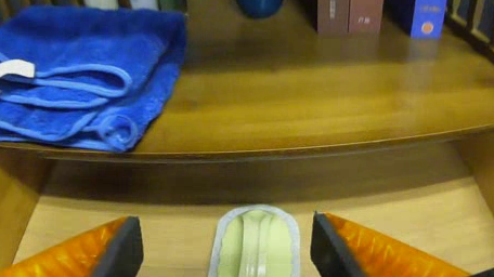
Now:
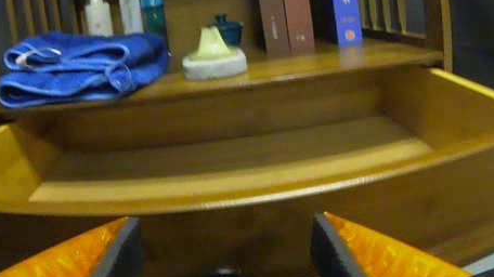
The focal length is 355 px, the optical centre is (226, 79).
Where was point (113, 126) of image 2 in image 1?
hidden
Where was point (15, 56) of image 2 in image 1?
out of view
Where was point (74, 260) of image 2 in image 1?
on the gripper
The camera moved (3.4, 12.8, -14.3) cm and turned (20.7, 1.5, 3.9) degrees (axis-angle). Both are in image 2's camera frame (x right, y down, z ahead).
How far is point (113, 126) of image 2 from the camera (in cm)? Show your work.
In image 1: hidden, so can't triangulate
Depth by eye: about 48.4 cm
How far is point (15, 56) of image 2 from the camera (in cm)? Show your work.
In image 1: out of view, so can't triangulate
Depth by eye: about 37.6 cm
